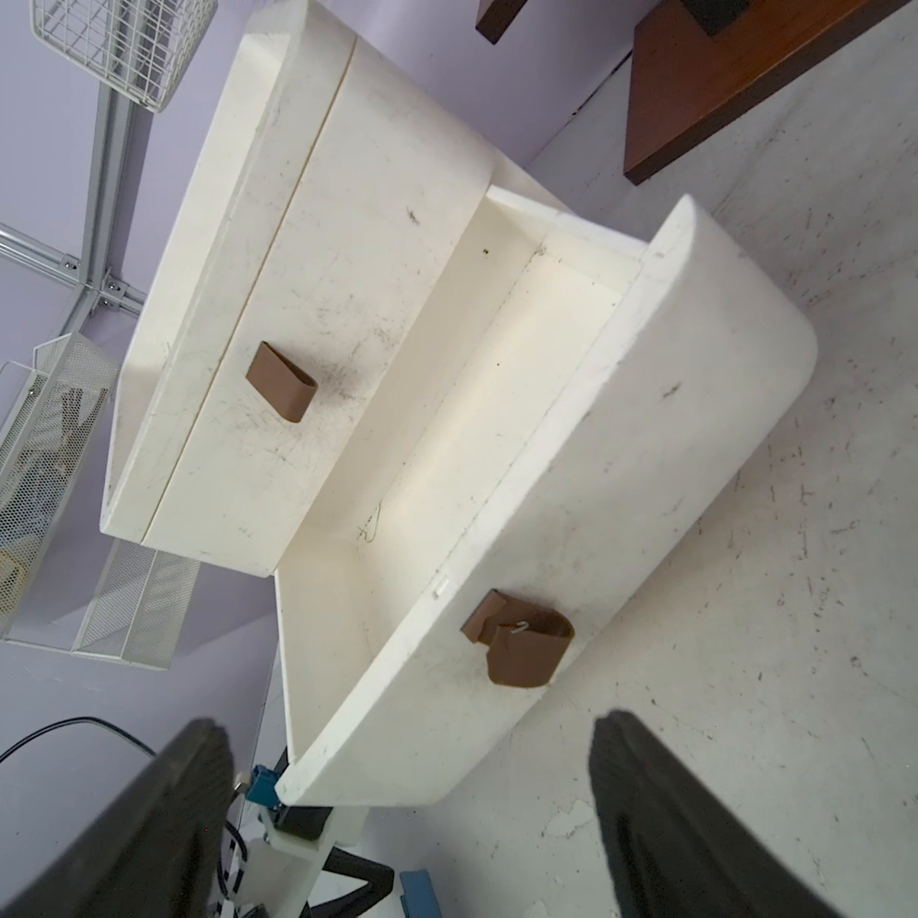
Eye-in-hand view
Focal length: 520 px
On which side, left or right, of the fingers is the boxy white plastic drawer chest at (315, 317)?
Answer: left
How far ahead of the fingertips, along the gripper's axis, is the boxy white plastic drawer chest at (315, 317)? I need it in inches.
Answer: 7.3
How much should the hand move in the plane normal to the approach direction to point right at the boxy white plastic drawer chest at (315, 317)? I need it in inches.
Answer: 1.8 left, 1.2 up
